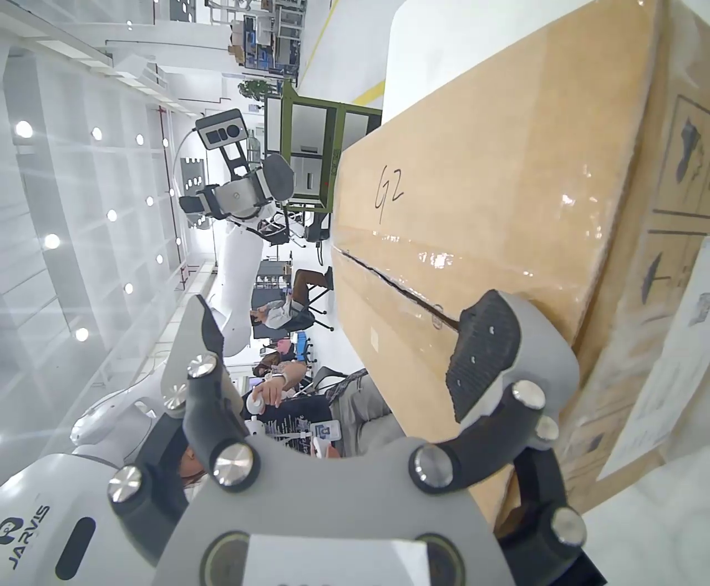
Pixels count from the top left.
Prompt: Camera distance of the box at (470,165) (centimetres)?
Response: about 11.2cm

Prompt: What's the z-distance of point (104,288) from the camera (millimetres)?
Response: about 4468mm

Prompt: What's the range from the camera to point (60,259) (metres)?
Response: about 3.810m

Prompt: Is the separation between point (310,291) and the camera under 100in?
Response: no

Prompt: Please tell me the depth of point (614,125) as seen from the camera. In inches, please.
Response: about 2.5in

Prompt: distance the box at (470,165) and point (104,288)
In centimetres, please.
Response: about 609.7cm

